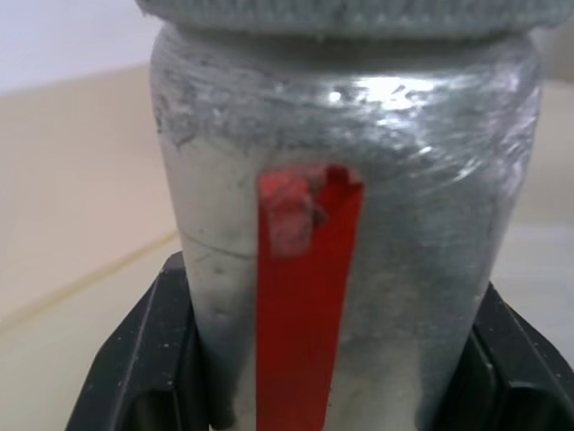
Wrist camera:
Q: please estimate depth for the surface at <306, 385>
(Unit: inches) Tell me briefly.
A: Along the camera's viewing axis, the surface at <306, 385> is 2.4 in out.
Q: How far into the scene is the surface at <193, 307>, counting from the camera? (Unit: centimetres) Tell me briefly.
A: The surface at <193, 307> appears at a camera distance of 6.6 cm.
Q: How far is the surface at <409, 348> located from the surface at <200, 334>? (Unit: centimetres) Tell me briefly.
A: Measured in 3D, the distance from the surface at <409, 348> to the surface at <200, 334> is 2.9 cm.
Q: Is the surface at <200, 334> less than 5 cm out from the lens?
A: no
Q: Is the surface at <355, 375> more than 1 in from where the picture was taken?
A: yes
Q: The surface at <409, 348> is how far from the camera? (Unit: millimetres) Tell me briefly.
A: The distance from the camera to the surface at <409, 348> is 60 mm.
